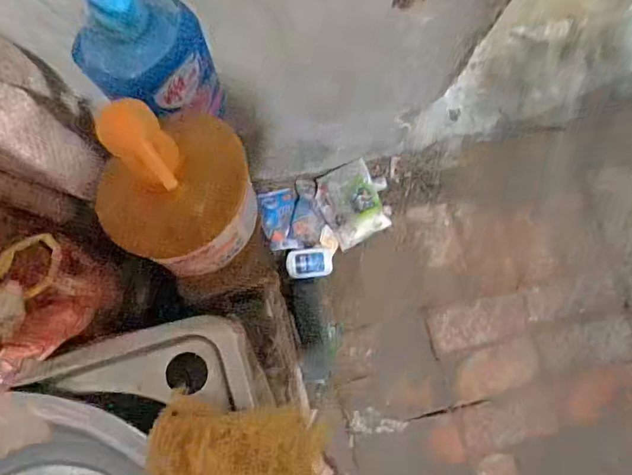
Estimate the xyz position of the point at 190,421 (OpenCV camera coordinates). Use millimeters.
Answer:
(-86, 125, 320)

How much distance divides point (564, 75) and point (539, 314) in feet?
1.971

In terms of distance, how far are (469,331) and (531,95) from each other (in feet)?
1.932

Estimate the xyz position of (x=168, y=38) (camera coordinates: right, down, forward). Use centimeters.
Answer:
(-11.4, -15.3, 36.2)

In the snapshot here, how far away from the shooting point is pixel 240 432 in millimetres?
324

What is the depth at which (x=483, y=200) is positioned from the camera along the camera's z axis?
3.861 ft

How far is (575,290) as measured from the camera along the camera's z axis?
113.2cm

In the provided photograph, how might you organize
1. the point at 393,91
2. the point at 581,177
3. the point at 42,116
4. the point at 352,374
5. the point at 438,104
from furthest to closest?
the point at 581,177 > the point at 438,104 > the point at 352,374 > the point at 393,91 > the point at 42,116

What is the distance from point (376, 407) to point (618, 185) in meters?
0.874

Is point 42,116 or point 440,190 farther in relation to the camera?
point 440,190

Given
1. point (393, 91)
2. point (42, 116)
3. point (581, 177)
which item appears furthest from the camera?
point (581, 177)

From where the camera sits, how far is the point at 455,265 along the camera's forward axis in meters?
1.102

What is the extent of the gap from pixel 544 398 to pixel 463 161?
22.35 inches

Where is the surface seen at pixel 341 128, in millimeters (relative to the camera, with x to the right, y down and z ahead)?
(46, -200, 865)

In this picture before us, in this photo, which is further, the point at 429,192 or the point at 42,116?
the point at 429,192

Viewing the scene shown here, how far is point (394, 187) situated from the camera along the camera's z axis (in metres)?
1.110

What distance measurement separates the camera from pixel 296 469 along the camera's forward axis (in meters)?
0.336

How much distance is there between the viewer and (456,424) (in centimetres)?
103.8

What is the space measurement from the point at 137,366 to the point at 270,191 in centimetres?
73.1

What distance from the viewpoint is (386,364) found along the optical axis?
105.6 cm

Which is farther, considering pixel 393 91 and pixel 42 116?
pixel 393 91

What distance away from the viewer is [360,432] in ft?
3.338

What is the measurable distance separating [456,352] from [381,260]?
267 millimetres
